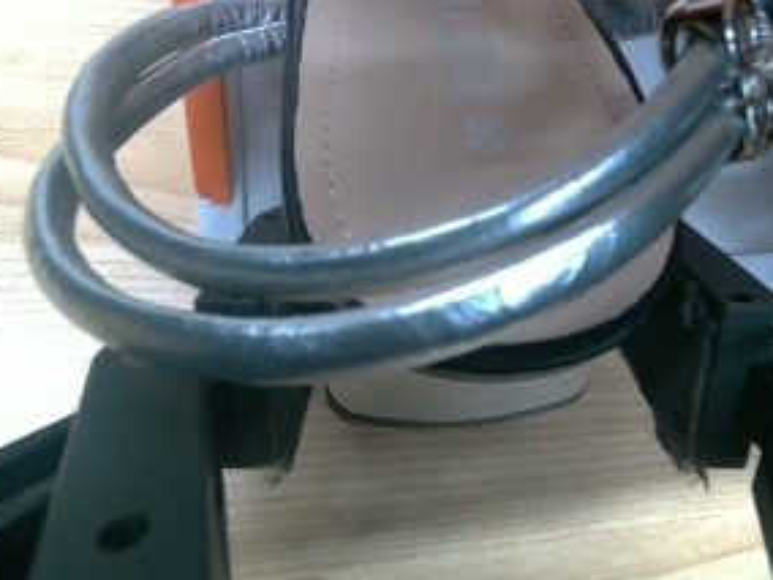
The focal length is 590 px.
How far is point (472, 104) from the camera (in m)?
0.086
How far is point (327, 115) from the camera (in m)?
0.084
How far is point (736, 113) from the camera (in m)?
0.074
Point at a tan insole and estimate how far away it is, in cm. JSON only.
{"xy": [464, 88], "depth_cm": 8.7}
